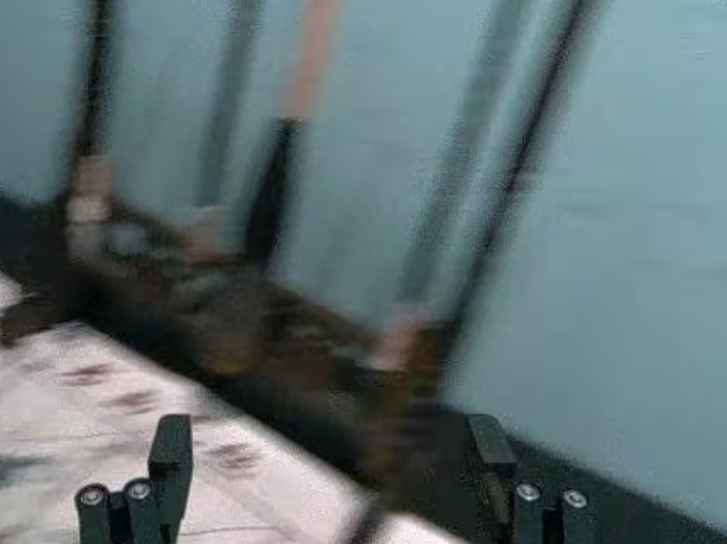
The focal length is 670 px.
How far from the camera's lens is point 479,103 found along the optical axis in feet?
0.892

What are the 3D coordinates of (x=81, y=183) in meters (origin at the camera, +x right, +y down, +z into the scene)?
(-0.164, -0.051, 0.371)

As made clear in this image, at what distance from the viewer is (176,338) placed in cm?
45.4

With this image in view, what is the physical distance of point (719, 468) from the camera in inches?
17.09

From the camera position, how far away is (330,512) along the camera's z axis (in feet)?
1.192

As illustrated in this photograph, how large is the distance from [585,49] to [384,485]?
25.9cm

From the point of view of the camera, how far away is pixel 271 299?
0.338 metres

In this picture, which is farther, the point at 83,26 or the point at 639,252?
the point at 83,26

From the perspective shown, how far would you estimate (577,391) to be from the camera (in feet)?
1.472

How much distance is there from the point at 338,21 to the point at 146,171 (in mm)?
201

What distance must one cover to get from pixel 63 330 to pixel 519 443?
1.030 ft

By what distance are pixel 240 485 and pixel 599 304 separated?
0.784ft

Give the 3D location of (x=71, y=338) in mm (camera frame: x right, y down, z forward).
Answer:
(-192, 44, 425)

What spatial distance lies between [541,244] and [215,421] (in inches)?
8.92

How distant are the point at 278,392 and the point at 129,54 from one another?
278mm

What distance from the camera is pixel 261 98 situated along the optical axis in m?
0.457

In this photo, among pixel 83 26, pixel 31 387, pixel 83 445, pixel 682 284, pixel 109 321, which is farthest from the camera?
pixel 83 26

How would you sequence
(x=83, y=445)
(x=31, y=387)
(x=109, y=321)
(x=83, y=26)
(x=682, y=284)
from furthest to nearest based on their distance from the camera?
1. (x=83, y=26)
2. (x=109, y=321)
3. (x=682, y=284)
4. (x=31, y=387)
5. (x=83, y=445)

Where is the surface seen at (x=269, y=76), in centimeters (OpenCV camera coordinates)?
(-6.5, -13.5, 45.0)

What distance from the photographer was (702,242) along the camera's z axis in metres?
0.393

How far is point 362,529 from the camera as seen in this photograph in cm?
32.4

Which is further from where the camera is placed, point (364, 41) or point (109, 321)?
point (109, 321)

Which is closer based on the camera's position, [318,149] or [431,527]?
[431,527]
